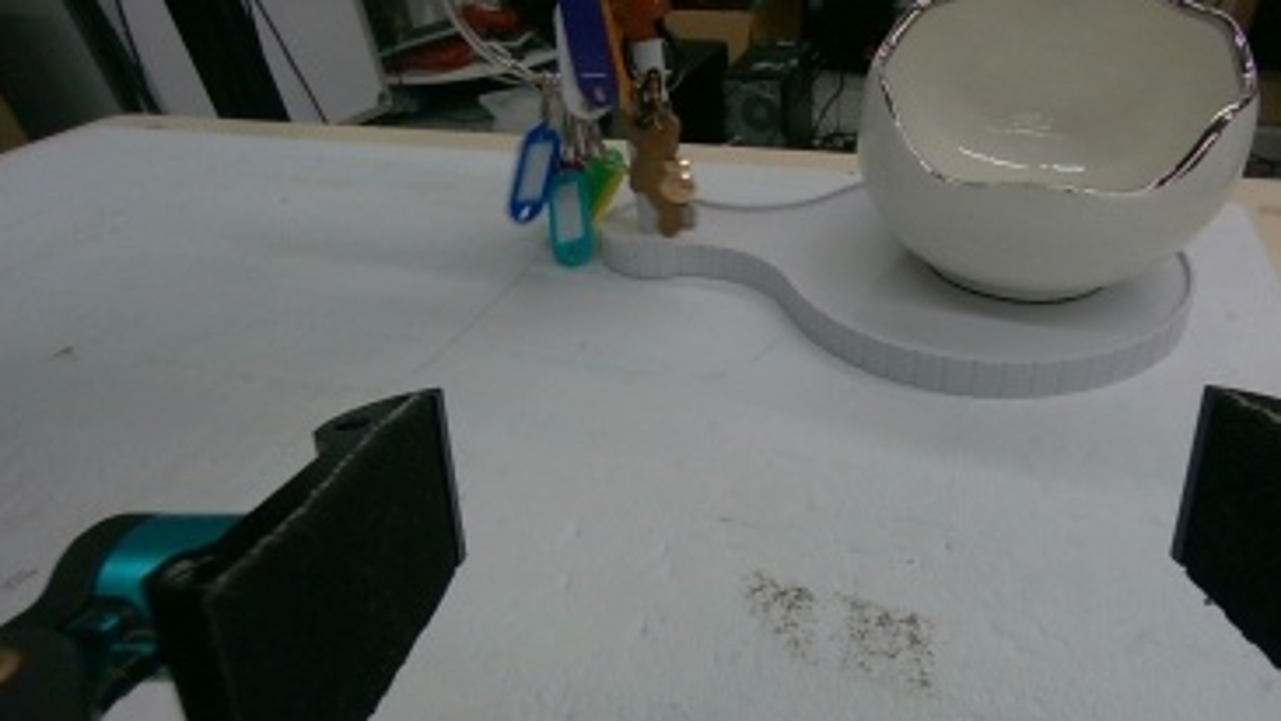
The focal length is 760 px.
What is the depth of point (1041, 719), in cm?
17.5
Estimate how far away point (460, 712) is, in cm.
18.4
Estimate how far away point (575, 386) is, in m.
0.286
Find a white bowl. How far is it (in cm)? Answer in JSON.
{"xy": [1058, 131], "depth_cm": 31.5}
